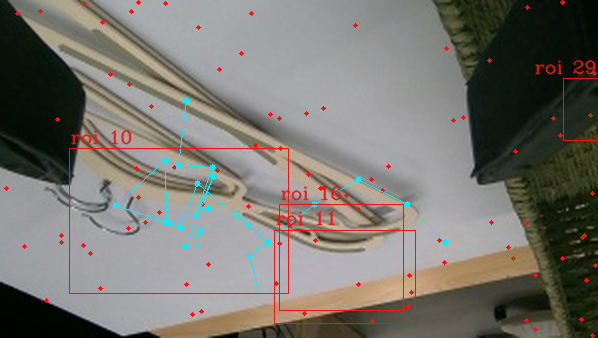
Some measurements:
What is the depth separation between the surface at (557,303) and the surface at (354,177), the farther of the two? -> My estimate is 112 millimetres.
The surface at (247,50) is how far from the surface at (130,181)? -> The distance is about 171 millimetres.
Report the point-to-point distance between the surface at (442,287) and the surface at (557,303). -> Looks like 289 millimetres.
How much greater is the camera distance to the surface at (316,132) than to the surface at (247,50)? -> The gap is 45 millimetres.
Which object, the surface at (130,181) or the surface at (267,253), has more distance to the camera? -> The farther one is the surface at (267,253).
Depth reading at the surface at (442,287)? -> It's roughly 516 millimetres from the lens.
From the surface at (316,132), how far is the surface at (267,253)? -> It's about 184 millimetres.
